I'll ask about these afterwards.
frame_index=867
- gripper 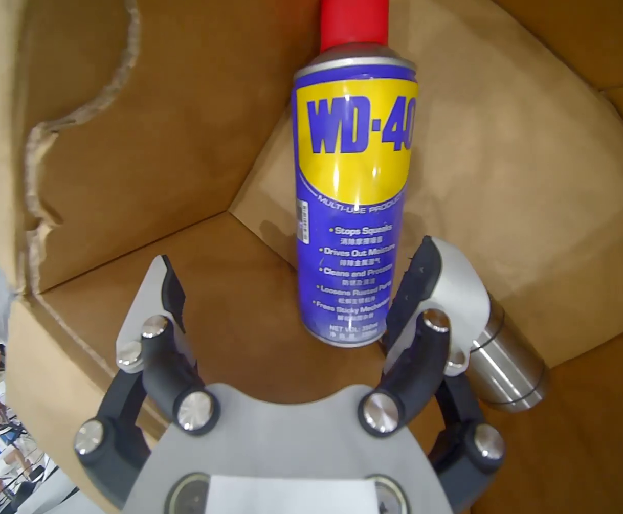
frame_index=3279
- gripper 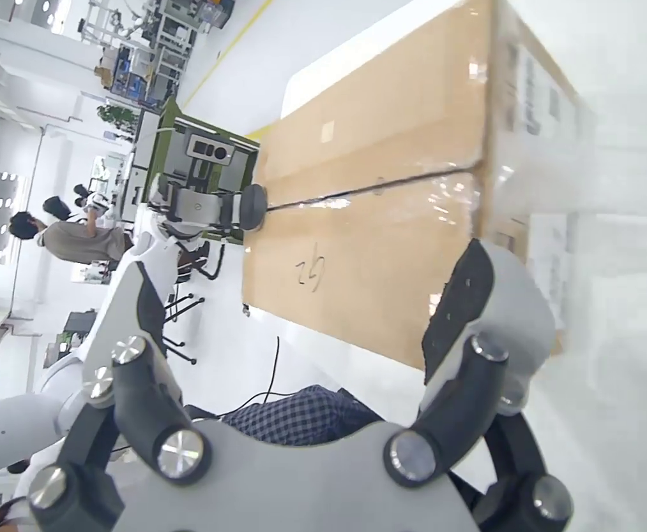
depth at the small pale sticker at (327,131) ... 28.3 centimetres
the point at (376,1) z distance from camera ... 151.4 centimetres
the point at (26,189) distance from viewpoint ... 490.6 centimetres
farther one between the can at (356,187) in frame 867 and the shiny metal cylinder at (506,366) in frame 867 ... The shiny metal cylinder
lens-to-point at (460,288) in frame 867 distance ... 8.3 centimetres
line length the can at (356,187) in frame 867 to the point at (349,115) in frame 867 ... 3.2 centimetres
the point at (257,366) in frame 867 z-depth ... 13.9 centimetres
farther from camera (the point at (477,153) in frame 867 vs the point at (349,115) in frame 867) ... The point at (477,153) in frame 867
